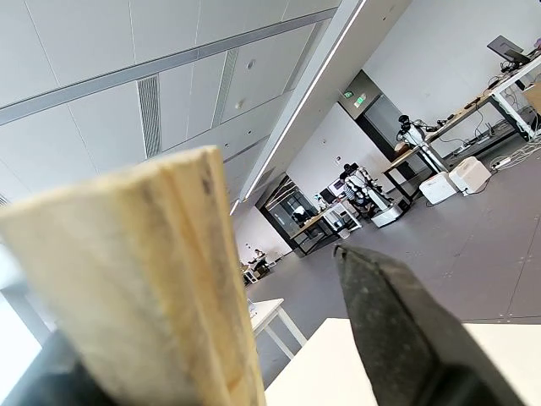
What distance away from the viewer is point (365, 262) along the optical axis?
7.3cm

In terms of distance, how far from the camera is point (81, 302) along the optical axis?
0.049m

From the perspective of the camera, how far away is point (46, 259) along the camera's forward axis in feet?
0.147

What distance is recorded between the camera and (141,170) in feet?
0.184

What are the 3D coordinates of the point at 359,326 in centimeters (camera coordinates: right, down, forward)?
(2.8, 3.1, 7.7)

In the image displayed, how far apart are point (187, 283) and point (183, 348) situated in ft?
0.046

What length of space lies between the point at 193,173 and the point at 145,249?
0.067 feet

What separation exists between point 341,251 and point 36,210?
0.252 feet

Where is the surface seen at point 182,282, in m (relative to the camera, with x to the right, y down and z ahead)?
(-0.019, 0.013, 0.056)

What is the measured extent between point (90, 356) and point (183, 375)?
0.064 ft

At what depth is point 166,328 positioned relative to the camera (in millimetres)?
52

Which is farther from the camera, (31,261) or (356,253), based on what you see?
(356,253)

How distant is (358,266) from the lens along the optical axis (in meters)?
0.076

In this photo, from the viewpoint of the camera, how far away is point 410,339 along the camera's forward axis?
0.193ft

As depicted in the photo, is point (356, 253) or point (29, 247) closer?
point (29, 247)

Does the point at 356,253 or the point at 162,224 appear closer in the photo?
the point at 162,224

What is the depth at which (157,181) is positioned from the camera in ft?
0.169

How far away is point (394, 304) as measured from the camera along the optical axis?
6.3 centimetres

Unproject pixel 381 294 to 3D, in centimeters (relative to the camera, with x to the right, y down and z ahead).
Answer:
(3.0, 1.9, 6.7)

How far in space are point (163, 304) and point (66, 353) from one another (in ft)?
0.066
